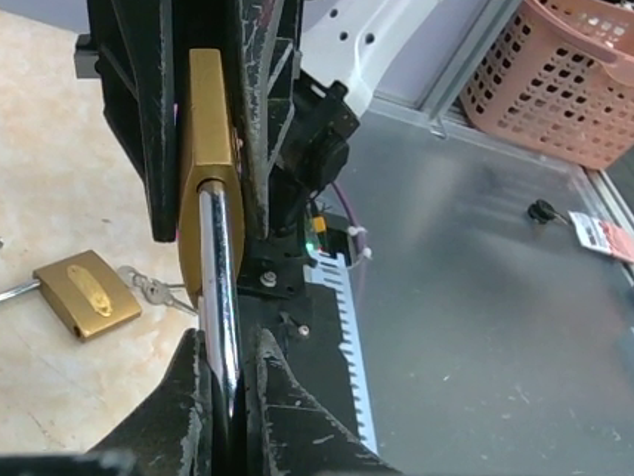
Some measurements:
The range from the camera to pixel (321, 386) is 48.2 centimetres.
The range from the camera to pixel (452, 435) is 50.7 centimetres.
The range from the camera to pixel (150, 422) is 8.8 centimetres.
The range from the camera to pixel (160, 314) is 47.1 centimetres.
